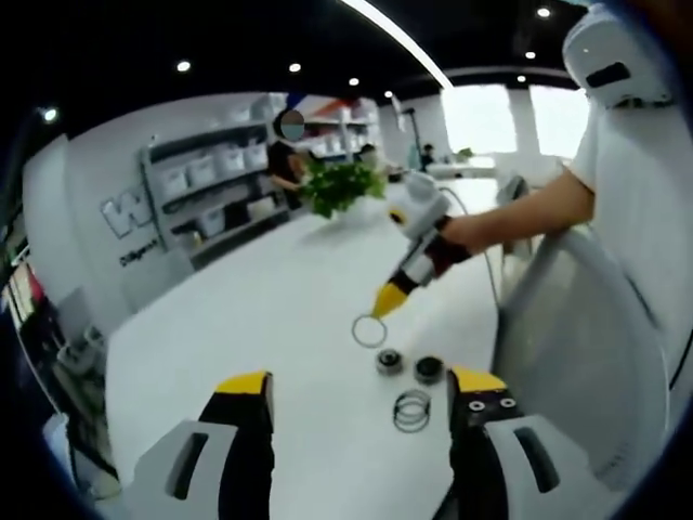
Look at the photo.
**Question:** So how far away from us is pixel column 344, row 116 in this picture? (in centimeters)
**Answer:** 313.9 cm

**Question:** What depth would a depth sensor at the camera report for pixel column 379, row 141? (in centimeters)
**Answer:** 430.5 cm

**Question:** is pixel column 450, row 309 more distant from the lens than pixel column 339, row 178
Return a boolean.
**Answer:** false

